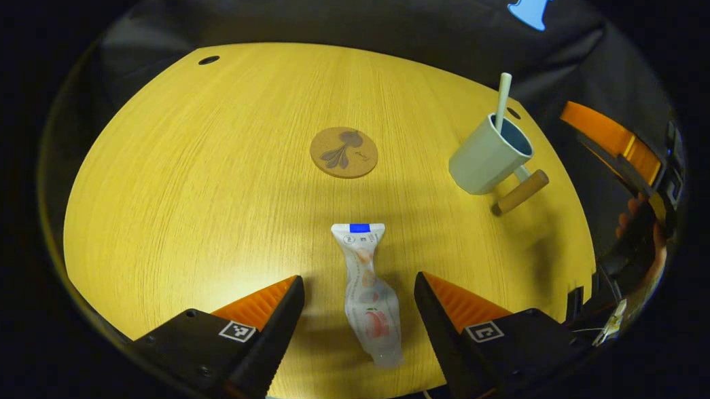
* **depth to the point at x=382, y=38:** 39.0 centimetres
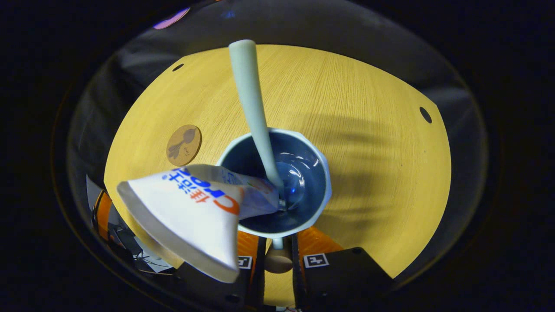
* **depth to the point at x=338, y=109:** 20.2 centimetres
